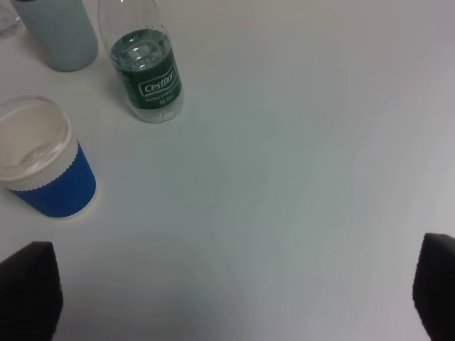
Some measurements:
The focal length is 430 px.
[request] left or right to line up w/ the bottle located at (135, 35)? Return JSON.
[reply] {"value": "left"}
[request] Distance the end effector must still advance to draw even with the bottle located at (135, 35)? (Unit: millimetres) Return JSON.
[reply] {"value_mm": 281}
